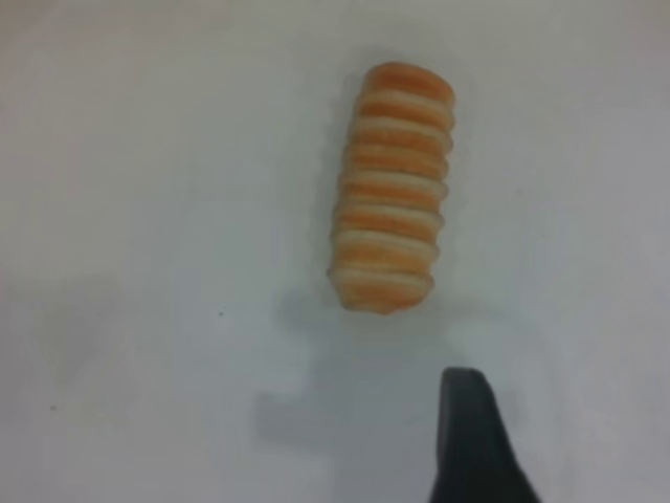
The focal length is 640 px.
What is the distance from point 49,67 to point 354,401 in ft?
0.871

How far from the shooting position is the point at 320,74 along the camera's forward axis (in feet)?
1.298

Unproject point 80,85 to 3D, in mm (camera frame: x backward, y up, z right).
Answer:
(-377, 101, -146)

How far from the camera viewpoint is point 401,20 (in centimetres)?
40.6

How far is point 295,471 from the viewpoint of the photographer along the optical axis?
0.369m

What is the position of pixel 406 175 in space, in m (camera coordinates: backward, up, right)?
(-0.353, 0.045, 0.043)

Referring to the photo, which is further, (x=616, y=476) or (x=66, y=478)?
(x=616, y=476)

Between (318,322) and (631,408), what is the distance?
0.202m

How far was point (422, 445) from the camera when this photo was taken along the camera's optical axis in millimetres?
379

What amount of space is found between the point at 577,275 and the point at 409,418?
139 millimetres

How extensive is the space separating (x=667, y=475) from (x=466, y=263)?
18.0 centimetres

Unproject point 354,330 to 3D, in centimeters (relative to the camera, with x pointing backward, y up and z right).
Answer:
(-38.2, -4.4, 1.5)

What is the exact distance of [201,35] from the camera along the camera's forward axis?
1.278 feet

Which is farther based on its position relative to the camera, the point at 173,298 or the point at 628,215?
the point at 628,215

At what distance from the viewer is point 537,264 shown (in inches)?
15.75

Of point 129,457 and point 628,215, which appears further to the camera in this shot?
point 628,215

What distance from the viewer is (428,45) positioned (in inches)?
16.00

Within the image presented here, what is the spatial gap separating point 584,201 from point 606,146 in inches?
1.58

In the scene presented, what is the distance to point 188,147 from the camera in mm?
381

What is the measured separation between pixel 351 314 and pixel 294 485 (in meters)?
0.103

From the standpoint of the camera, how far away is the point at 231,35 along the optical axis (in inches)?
15.43
